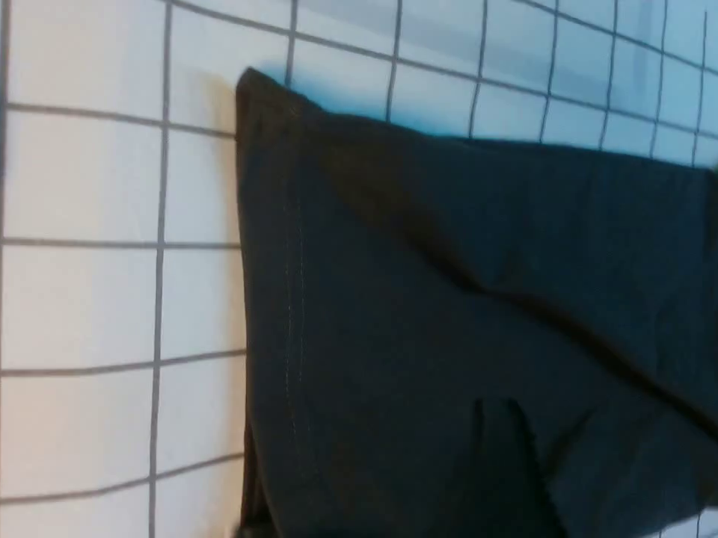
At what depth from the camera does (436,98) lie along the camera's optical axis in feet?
0.966

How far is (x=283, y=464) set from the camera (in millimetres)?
264

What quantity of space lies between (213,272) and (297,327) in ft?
0.135

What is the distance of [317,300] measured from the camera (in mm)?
266

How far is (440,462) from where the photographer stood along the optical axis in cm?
29.8

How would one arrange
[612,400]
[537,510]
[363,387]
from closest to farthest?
[537,510] < [363,387] < [612,400]

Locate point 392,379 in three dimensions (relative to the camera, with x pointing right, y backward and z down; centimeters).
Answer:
(1.4, -28.6, 4.7)

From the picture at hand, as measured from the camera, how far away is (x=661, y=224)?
0.392m

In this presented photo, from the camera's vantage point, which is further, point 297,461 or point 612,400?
point 612,400

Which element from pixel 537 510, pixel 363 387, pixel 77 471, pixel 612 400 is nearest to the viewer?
pixel 537 510

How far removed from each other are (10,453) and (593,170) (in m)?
0.291

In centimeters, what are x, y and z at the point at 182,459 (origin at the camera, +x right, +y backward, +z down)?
(-6.3, -24.3, 6.8)

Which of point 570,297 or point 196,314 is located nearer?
point 196,314

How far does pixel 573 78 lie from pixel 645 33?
0.230ft

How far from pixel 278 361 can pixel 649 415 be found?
9.77 inches

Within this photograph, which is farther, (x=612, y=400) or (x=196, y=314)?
(x=612, y=400)

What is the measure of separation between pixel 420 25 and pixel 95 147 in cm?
14.4

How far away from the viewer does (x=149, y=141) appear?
0.226 meters

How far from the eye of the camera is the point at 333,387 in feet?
0.899

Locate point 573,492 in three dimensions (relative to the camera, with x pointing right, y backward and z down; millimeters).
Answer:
(115, -358, 120)

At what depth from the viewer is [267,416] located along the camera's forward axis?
0.259m

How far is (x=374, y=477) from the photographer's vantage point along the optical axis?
283mm

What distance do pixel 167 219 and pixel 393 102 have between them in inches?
4.22
